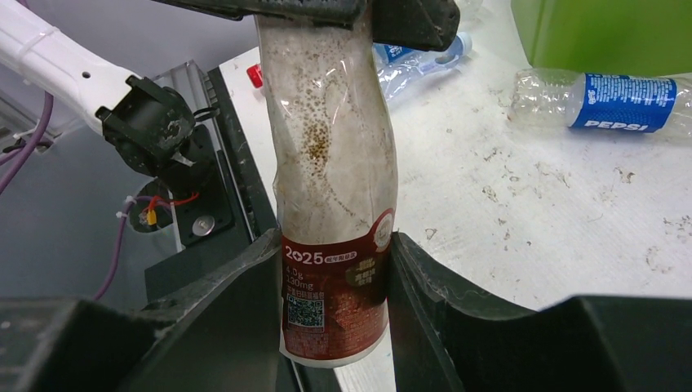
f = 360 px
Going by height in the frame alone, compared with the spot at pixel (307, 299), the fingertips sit higher.
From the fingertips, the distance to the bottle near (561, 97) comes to 340 mm.
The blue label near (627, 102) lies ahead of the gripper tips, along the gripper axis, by 211 mm.
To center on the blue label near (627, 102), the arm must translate right.
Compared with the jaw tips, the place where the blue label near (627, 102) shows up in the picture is higher.
